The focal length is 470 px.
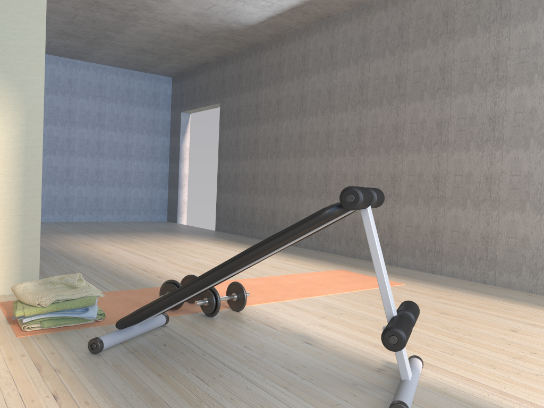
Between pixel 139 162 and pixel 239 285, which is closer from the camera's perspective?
pixel 239 285

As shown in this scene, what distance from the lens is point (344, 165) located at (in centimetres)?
530

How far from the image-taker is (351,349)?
2176 millimetres

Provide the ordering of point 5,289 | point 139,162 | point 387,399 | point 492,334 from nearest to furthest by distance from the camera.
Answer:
point 387,399, point 492,334, point 5,289, point 139,162

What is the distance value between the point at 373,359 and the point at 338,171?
3496 mm

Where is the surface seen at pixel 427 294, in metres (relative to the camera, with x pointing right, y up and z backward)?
(1.15, -0.66, -3.47)

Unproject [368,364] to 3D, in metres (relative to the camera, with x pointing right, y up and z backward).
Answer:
(0.41, -0.68, -2.00)

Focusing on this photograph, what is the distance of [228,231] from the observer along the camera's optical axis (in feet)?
24.0

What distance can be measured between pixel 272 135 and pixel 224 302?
3807 millimetres

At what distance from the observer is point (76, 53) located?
24.9 ft

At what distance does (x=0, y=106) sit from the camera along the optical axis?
284 cm

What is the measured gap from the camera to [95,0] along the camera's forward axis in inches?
210

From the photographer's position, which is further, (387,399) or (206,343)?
(206,343)

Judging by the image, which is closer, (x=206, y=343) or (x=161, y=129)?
(x=206, y=343)

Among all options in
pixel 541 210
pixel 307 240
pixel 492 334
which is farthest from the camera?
pixel 307 240

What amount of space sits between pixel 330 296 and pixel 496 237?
5.32 ft

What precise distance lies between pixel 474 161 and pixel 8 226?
11.8ft

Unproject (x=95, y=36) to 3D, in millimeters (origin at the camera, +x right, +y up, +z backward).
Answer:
(-2491, 2371, -6665)

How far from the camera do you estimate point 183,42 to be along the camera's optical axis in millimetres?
6786

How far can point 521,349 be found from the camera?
7.48 ft

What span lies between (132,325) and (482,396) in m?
1.46

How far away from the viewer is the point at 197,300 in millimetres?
2843

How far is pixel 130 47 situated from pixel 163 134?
2.16 meters
